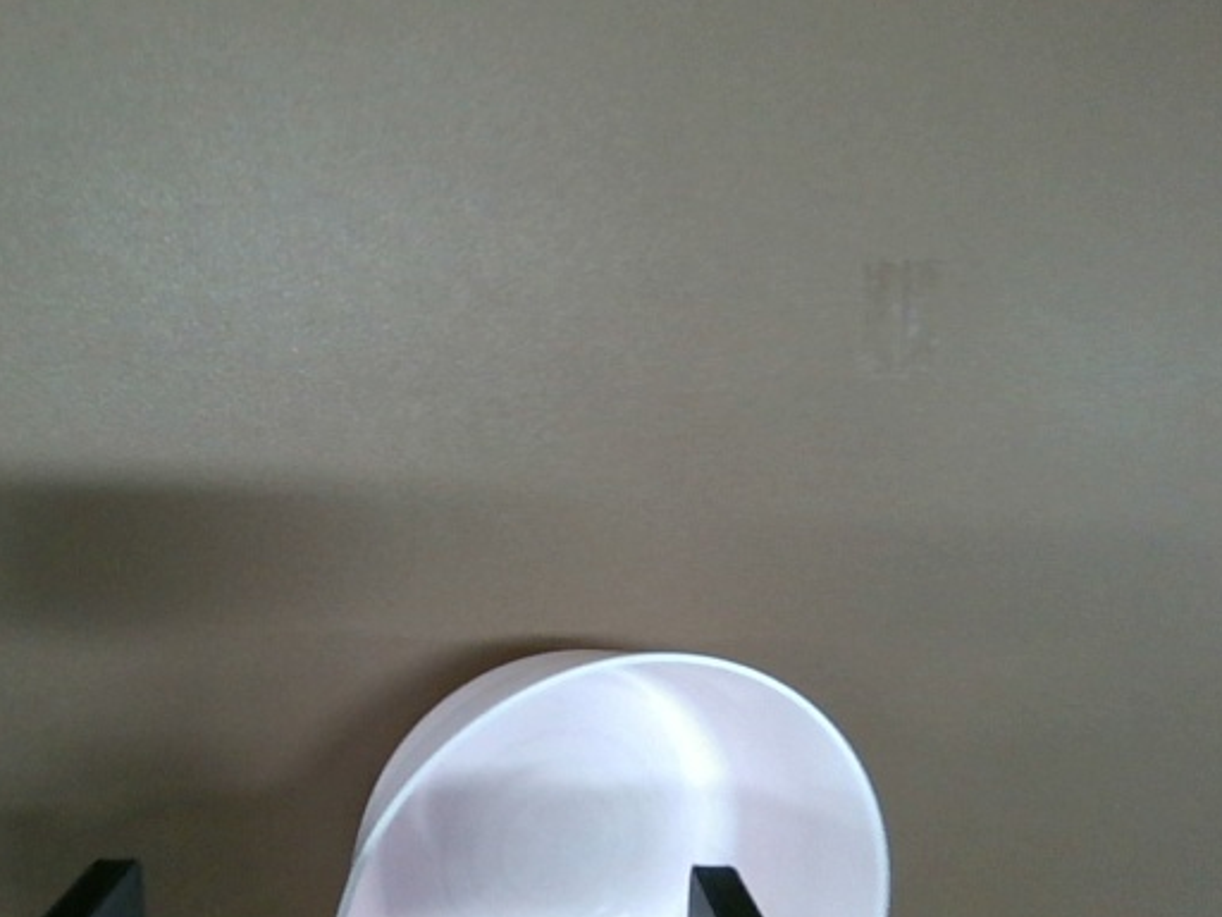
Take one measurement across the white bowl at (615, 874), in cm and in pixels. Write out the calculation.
Physical size ≈ 11.4 cm
Endpoints: (352, 874), (886, 874)
Size in the image = 886 - 352 = 534 px
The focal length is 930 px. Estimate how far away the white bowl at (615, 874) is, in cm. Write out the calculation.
Depth = focal length · physical size / size in the image = 930 · 11.4 / 534 = 19.9 cm
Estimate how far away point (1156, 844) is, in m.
0.278
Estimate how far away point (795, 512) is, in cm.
22.6
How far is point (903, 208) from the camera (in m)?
0.223
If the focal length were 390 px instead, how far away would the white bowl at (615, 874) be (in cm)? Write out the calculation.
Depth = focal length · physical size / size in the image = 390 · 11.4 / 534 = 8.3 cm
